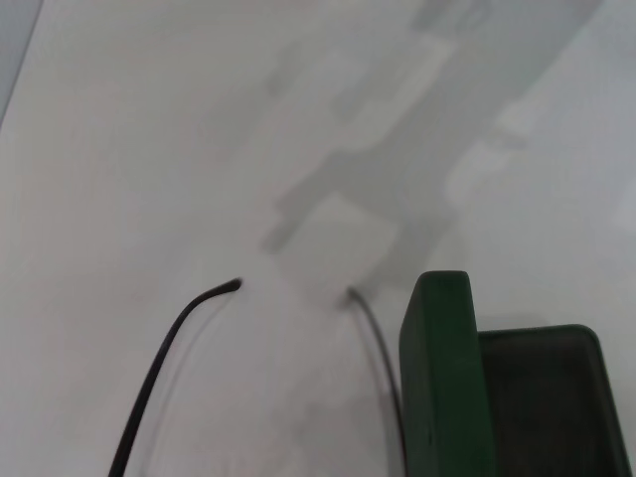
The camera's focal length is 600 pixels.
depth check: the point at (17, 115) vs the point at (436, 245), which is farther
From the camera's viewpoint, the farther of the point at (17, 115) and the point at (436, 245) is the point at (17, 115).
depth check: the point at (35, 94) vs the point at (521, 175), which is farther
From the camera's viewpoint, the farther of the point at (35, 94) and the point at (521, 175) is the point at (35, 94).
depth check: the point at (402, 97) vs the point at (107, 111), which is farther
From the camera's viewpoint, the farther of the point at (402, 97) and the point at (107, 111) is the point at (107, 111).
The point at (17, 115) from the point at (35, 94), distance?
The Euclidean distance from the point at (17, 115) to the point at (35, 94) measures 2.3 centimeters.
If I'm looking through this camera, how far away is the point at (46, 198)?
The depth of the point at (46, 198) is 43.2 centimeters.
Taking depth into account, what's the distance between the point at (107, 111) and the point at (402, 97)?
Measured point to point, the point at (107, 111) and the point at (402, 97) are 22.7 centimeters apart.
